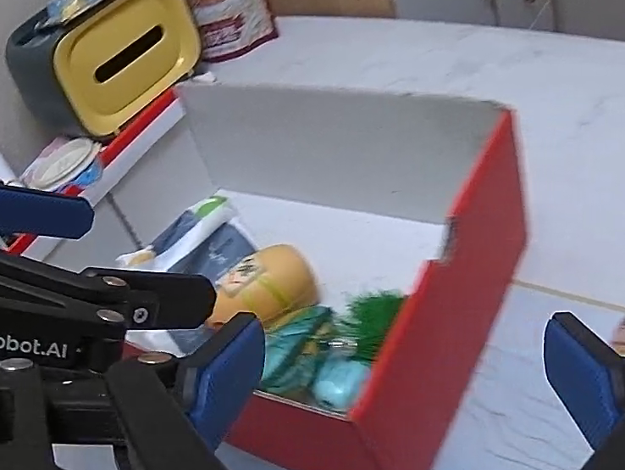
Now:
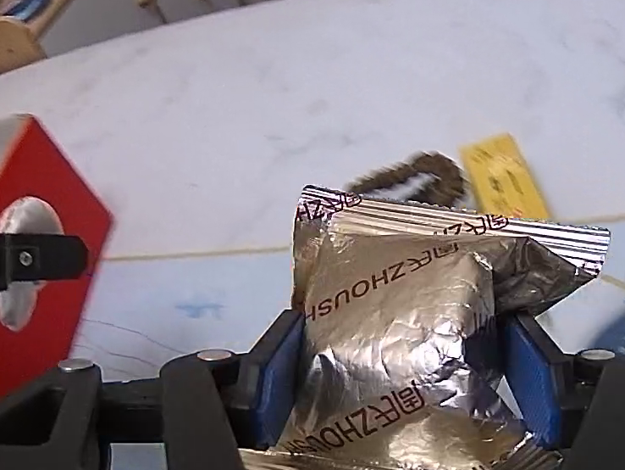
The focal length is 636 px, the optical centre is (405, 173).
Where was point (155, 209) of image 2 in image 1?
[581, 244]
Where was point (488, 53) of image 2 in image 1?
out of view
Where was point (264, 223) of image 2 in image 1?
out of view
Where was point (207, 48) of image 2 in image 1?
[619, 79]
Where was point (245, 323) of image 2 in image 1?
out of view
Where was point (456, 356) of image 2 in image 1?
out of view
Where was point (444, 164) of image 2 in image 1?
out of view
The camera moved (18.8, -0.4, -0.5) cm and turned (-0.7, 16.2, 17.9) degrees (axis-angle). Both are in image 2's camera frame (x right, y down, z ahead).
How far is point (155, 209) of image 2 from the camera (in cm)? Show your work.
In image 1: (581, 244)
Lens distortion: too large to triangulate
Depth by eye ≈ 43.4 cm
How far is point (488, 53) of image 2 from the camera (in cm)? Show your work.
In image 1: out of view, so can't triangulate
Depth by eye ≈ 46.0 cm
